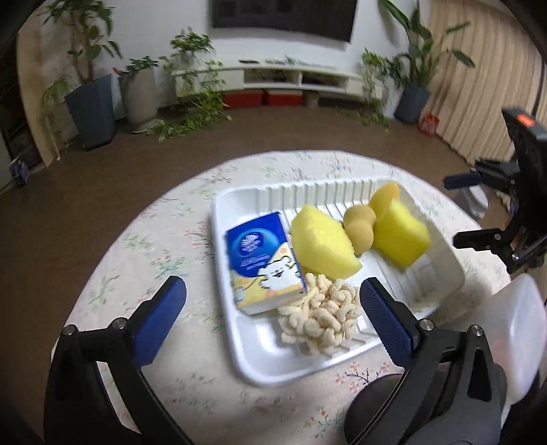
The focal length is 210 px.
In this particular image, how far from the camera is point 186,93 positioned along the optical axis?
3.952ft

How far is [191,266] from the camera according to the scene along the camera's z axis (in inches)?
7.66

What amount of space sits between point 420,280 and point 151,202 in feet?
3.343

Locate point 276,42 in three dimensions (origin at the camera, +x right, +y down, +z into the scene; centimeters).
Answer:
(3.5, -154.5, 137.0)

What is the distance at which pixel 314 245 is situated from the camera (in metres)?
0.170

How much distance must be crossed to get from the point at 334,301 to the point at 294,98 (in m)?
1.934

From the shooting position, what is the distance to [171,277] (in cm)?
10.1

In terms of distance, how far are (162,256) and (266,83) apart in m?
1.735

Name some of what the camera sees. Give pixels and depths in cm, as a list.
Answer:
- tissue pack (265, 262): 15.8 cm
- white tray (222, 219): 21.1 cm

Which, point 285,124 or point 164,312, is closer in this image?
point 164,312

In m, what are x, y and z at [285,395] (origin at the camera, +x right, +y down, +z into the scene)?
(0.011, 0.142, 0.125)

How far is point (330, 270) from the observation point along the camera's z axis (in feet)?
0.575

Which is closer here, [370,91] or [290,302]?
[290,302]

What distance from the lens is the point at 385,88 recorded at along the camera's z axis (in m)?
1.674

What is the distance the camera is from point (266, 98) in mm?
1639

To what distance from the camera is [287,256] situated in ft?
0.513

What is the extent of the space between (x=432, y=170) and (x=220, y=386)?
6.452 feet

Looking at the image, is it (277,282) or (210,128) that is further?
(210,128)
